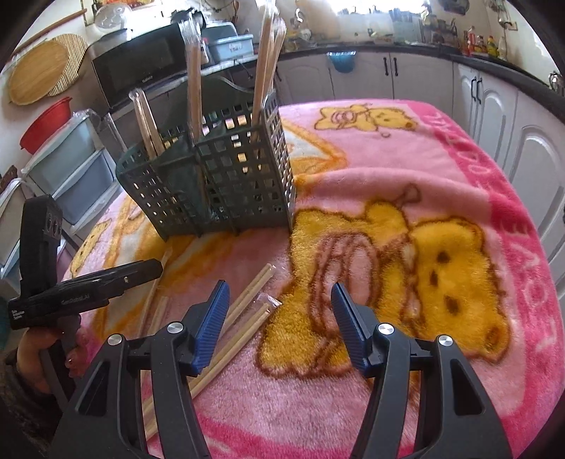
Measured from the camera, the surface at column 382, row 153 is 0.27 m away.
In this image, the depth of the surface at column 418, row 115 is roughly 0.35 m.
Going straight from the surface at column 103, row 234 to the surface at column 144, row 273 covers 0.29 m.
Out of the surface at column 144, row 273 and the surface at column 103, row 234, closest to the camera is the surface at column 144, row 273.
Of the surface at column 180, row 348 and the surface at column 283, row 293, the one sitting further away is the surface at column 283, row 293.
